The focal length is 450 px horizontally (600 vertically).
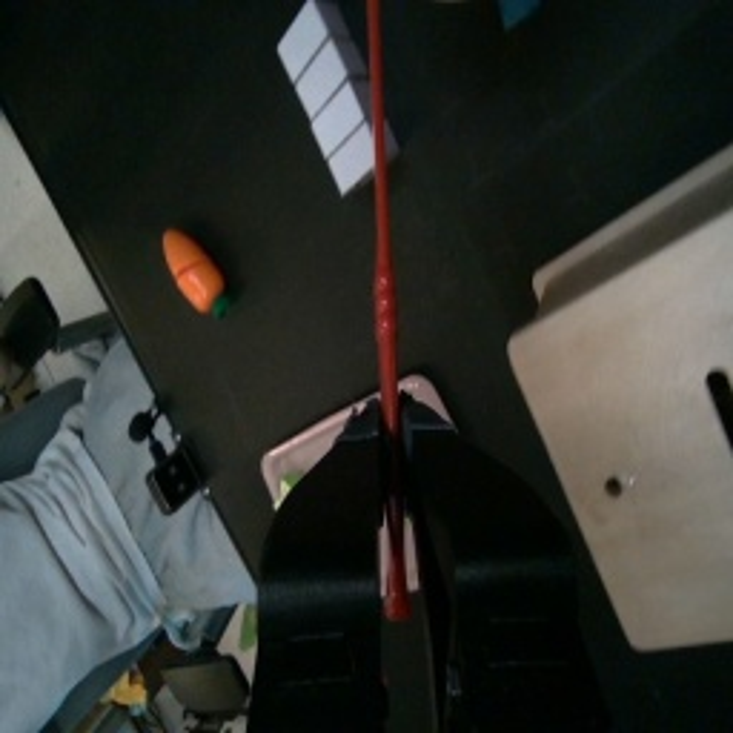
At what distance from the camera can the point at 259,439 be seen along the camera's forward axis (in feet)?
1.58

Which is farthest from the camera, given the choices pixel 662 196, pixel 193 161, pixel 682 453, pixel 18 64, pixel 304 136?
pixel 18 64

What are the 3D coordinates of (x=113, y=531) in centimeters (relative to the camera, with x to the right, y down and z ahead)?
(-45.6, 22.3, 79.5)

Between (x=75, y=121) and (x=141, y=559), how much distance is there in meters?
0.58

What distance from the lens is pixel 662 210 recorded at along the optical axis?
26.4cm

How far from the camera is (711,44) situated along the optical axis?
243mm

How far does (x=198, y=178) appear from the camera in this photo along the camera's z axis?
41.7 centimetres

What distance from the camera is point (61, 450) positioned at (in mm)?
834

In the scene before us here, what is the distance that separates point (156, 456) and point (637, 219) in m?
0.51

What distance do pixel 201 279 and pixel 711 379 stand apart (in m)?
0.38

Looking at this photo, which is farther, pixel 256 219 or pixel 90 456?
pixel 90 456

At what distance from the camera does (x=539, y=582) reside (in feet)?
0.23

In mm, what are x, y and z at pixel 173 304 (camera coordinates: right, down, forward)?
(-210, -48, 480)

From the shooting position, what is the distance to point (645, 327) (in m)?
0.20

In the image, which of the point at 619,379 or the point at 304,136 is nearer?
the point at 619,379

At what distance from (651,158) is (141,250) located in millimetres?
464

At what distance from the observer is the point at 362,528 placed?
7.8cm

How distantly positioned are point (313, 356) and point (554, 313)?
0.25 metres

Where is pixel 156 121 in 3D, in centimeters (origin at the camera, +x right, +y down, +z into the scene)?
(-20.0, -17.1, 42.0)

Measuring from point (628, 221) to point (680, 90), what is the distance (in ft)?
0.19

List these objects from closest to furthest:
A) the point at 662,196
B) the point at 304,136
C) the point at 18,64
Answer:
the point at 662,196, the point at 304,136, the point at 18,64

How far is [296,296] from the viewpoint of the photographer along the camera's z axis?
0.41 m
